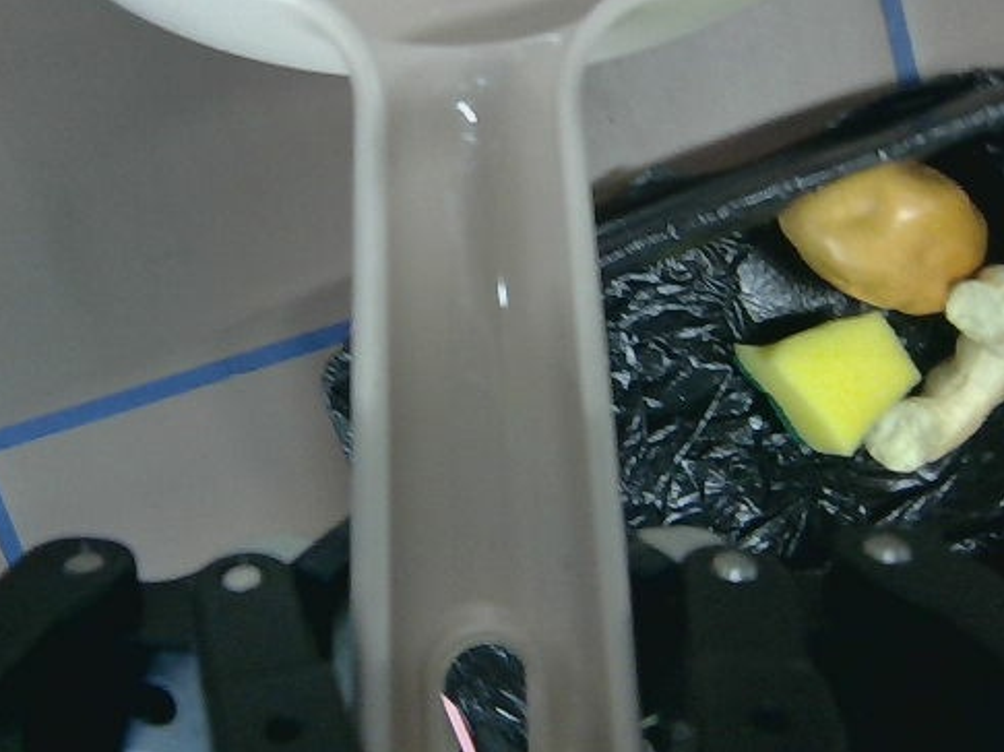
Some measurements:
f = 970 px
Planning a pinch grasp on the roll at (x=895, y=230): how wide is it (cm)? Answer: 6.9
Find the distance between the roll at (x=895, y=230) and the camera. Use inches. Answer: 15.8
